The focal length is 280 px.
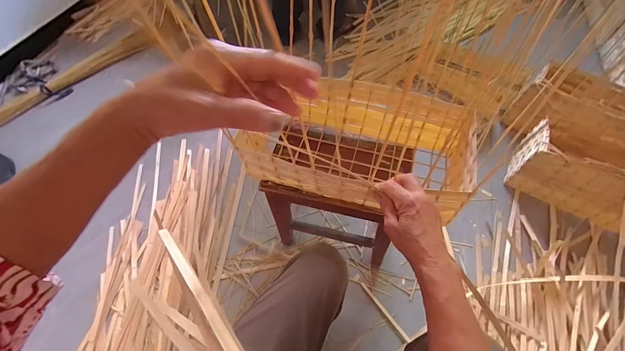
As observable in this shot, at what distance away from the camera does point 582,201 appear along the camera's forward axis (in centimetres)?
88.1

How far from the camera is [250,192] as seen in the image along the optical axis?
3.460 feet

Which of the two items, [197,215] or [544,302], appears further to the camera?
[197,215]

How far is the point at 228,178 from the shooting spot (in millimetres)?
1089

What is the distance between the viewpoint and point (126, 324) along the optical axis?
83.0 cm

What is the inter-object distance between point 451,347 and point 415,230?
0.13m

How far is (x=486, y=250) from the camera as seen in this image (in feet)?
2.87

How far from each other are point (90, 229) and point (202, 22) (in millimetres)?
966

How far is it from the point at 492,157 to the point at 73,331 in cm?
153.9

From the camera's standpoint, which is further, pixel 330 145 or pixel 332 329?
pixel 332 329

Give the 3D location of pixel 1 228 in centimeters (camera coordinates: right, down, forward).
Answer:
(-23.6, 4.0, 21.3)

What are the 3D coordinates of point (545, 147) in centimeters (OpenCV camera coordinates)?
(71.3, -8.6, 85.5)

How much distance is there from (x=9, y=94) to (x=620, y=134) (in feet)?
9.09

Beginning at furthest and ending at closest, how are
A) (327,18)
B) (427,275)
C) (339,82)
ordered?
(327,18)
(339,82)
(427,275)

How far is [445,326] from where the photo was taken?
30.4 centimetres

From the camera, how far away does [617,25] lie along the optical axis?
1.37 metres

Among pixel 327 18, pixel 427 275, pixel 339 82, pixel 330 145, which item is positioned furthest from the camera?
pixel 327 18

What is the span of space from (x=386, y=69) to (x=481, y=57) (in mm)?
402

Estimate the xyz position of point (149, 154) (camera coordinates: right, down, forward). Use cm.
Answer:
(-67.9, -8.9, 116.7)

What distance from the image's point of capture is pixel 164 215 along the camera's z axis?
1.01 meters

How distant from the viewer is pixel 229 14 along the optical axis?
4.635 feet

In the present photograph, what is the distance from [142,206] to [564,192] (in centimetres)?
146.0

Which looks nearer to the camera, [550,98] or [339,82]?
[339,82]
